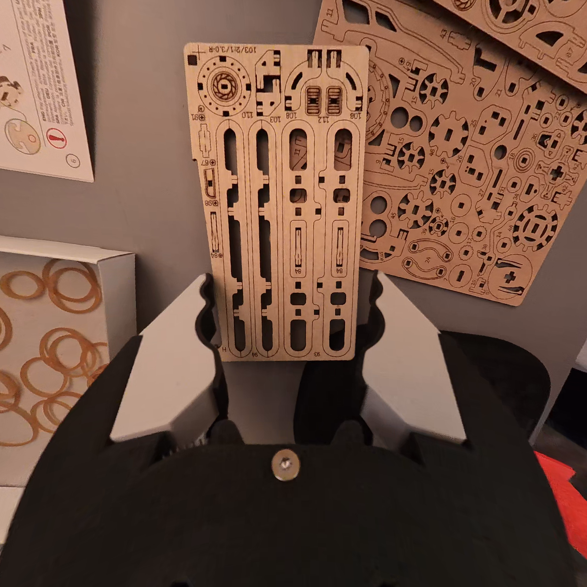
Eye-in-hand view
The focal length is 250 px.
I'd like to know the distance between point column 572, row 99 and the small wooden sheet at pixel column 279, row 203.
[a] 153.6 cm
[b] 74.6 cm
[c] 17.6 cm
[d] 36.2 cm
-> [c]
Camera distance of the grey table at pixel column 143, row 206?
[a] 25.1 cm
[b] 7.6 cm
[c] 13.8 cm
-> [c]
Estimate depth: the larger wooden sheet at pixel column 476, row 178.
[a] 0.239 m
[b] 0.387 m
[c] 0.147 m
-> [c]
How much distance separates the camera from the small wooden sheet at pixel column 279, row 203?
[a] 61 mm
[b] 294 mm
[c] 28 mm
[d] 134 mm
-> [d]
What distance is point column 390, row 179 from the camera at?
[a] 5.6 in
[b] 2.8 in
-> [a]
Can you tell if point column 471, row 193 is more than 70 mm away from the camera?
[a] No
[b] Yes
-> [b]
